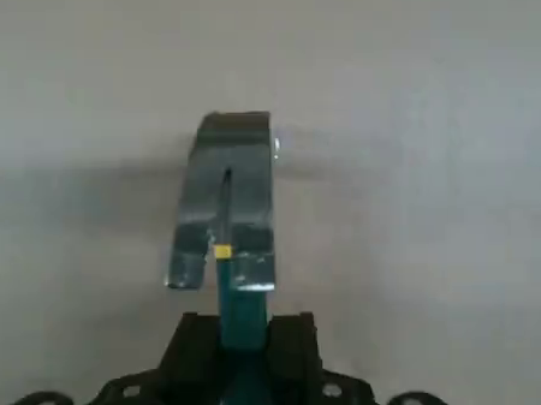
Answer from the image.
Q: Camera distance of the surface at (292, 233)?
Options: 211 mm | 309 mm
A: 211 mm
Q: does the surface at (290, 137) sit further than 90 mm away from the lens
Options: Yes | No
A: Yes
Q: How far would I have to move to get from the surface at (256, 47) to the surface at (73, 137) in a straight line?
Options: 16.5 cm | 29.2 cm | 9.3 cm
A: 9.3 cm
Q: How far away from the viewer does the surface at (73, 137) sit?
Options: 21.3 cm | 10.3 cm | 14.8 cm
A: 21.3 cm
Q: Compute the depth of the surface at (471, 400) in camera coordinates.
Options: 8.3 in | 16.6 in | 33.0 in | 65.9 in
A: 8.3 in
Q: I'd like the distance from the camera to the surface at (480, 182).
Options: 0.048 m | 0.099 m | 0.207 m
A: 0.207 m
